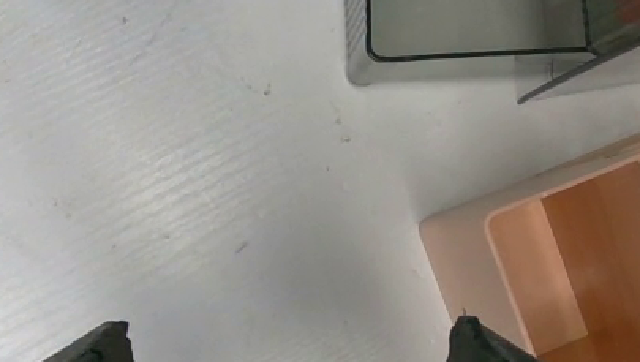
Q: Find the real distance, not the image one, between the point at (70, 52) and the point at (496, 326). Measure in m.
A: 0.220
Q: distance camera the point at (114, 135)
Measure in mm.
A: 311
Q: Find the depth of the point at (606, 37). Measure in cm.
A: 27.0
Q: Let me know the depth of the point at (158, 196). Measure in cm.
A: 31.1
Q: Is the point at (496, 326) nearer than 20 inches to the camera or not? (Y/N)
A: Y
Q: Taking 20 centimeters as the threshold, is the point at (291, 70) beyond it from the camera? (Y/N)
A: Y
